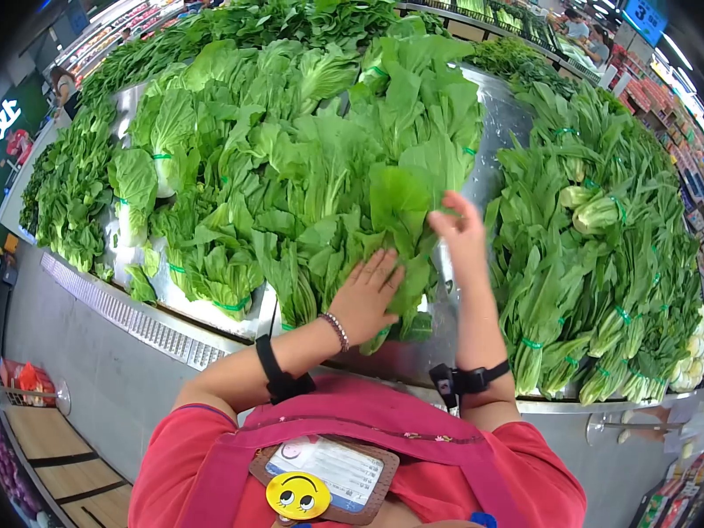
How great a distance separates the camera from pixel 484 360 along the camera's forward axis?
33.5 centimetres

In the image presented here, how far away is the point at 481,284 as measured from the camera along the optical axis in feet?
1.114

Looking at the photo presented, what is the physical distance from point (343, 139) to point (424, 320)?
368 mm

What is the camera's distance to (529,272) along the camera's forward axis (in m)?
0.402

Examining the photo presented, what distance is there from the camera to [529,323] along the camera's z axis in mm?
413

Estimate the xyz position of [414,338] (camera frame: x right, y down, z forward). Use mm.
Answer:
(124, 148, 518)

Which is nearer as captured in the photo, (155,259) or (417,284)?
(417,284)

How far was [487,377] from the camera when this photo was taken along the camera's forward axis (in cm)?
33.0

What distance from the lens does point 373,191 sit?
0.386 m

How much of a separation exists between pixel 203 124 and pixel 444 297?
0.619 meters

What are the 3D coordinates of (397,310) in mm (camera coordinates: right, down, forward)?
(74, 75, 435)

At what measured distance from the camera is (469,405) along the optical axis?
13.32 inches

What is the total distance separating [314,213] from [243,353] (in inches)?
9.20

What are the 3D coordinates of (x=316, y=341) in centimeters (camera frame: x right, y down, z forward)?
(-4.6, 9.9, 33.4)

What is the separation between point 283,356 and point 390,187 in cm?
27.0

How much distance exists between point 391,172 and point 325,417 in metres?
0.317

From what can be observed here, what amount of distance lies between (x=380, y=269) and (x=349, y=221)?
0.287ft

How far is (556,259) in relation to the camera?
0.360 meters

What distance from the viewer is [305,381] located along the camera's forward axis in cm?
36.6
